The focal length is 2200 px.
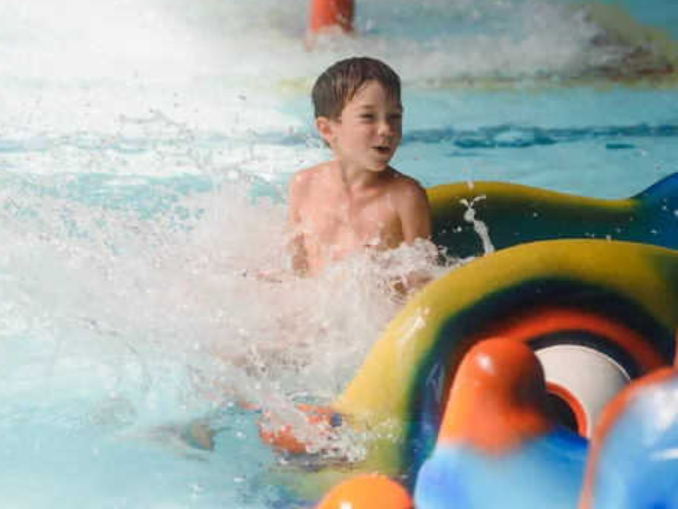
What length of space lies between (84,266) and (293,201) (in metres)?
0.61

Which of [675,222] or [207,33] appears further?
[207,33]

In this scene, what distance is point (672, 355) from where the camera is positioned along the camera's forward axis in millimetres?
3081

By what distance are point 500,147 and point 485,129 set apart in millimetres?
413

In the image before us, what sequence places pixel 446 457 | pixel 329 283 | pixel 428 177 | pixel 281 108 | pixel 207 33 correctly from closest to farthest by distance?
pixel 446 457 → pixel 329 283 → pixel 428 177 → pixel 281 108 → pixel 207 33

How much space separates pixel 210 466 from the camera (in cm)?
375

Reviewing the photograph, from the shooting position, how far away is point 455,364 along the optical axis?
313cm

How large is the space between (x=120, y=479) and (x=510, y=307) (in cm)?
94

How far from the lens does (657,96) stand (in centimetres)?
964

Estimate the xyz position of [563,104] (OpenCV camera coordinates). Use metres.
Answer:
(0.96, -0.64, 9.40)

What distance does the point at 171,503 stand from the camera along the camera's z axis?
3.62m

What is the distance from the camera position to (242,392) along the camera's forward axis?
148 inches

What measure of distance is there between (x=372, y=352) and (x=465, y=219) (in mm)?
1288

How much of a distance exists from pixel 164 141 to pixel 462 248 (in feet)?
13.7

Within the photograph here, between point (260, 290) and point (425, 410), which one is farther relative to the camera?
point (260, 290)

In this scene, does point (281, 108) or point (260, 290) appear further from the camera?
point (281, 108)

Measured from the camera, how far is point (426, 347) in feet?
10.2

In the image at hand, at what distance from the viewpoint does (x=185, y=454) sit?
12.6ft

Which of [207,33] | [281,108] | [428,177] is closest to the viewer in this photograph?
[428,177]

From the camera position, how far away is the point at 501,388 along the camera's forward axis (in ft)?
7.77

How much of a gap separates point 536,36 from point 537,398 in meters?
9.39

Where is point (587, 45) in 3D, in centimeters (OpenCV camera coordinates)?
(127, -107, 1128)

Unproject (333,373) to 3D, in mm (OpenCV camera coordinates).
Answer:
(-10, 215, 3999)
